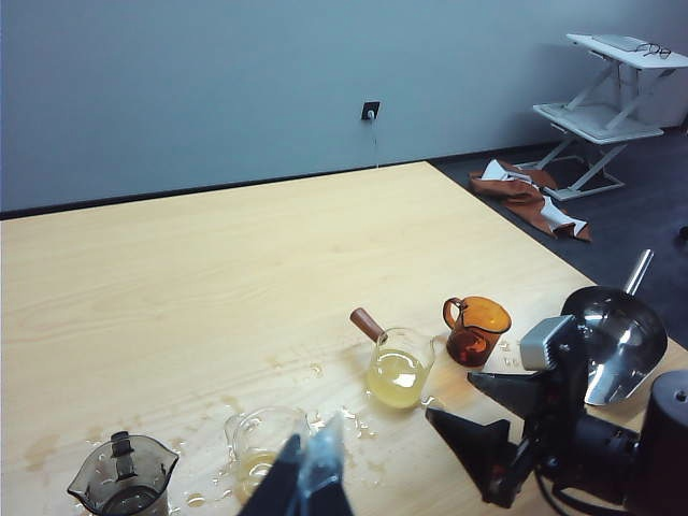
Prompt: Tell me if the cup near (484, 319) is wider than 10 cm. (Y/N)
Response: N

